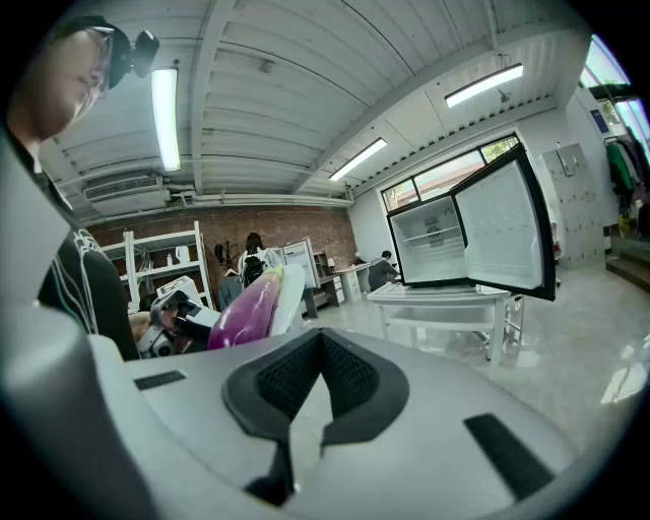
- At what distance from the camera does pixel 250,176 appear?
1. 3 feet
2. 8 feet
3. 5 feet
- 2.
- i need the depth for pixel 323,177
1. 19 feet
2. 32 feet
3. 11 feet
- 3.
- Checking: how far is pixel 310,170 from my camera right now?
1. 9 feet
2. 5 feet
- 1.
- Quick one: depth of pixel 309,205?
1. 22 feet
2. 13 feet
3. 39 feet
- 2.
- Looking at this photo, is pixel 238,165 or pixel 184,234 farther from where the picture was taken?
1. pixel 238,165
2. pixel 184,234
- 1.
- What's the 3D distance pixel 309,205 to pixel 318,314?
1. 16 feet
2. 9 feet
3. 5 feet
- 2.
